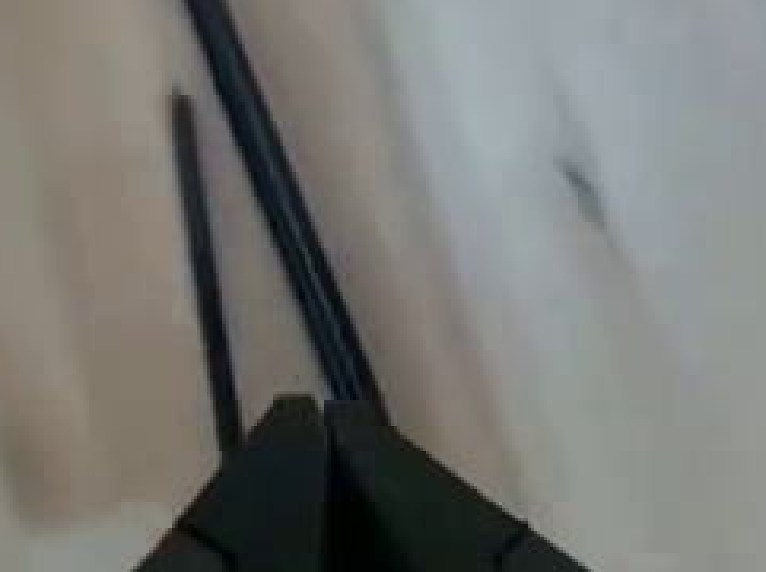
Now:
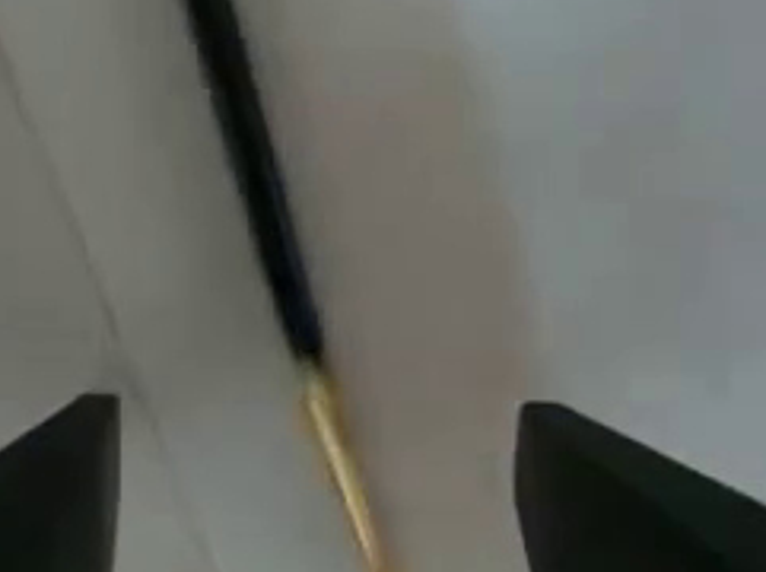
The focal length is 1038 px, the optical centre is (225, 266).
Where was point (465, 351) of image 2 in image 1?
out of view
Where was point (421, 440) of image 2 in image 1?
out of view
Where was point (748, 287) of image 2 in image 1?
out of view
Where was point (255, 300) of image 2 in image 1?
out of view
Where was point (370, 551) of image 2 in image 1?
out of view
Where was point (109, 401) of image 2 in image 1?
on the gripper
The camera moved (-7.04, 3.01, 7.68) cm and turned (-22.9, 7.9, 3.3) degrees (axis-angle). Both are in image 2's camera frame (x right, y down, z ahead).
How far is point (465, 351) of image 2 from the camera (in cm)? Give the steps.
Same point in image 1: out of view, so can't triangulate
Depth ≈ 11.3 cm
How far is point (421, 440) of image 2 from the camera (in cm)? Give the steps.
Same point in image 1: out of view, so can't triangulate
Depth ≈ 11.7 cm
